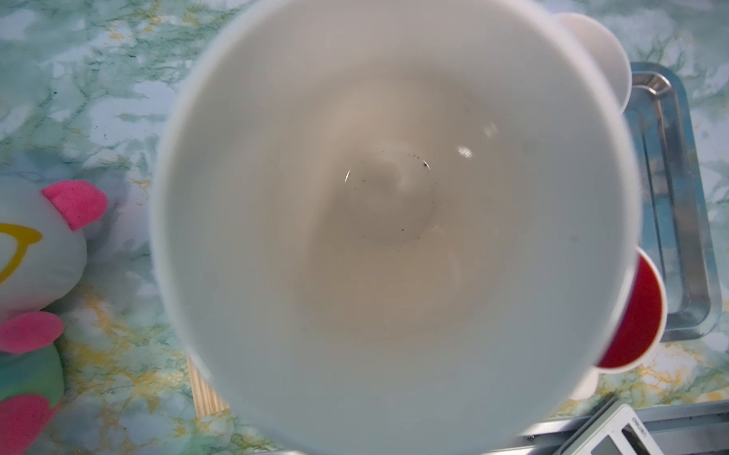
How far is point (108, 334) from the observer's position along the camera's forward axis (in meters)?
0.268

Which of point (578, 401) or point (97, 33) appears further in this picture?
point (97, 33)

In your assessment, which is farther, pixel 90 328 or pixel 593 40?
pixel 90 328

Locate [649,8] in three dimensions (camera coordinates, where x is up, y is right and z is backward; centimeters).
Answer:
(22.7, 31.6, -26.1)

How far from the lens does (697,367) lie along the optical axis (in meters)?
0.249

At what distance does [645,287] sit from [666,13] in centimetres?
30.6

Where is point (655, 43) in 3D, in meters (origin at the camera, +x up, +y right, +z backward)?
(0.188, 0.317, -0.259)

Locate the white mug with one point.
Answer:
(394, 218)

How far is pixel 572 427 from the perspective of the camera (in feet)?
0.818

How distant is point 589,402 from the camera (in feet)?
0.819

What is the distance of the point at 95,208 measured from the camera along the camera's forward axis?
0.244m

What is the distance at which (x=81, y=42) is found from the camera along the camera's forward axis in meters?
0.272

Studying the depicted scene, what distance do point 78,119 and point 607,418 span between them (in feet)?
1.813

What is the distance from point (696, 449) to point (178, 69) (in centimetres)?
60.1

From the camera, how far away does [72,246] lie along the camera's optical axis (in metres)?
0.238

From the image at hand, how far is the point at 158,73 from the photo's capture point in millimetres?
270

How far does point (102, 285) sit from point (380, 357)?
0.309 m

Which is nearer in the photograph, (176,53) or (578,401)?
(578,401)
